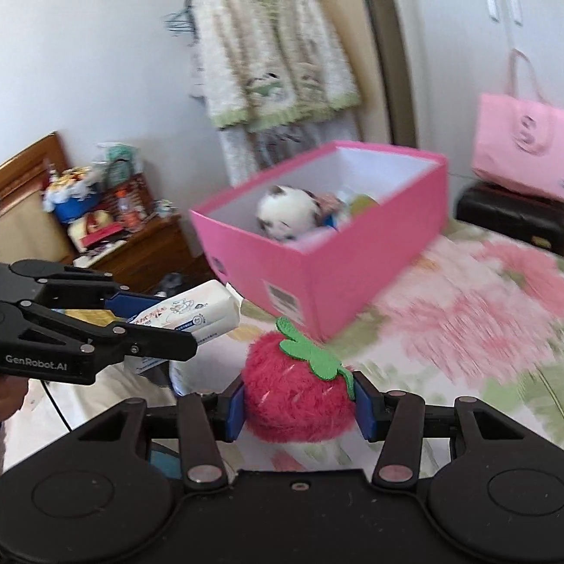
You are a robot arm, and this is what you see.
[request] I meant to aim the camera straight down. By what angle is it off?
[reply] roughly 55°
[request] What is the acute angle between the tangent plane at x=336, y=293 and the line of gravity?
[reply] roughly 2°
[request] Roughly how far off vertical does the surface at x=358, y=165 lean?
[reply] roughly 1°
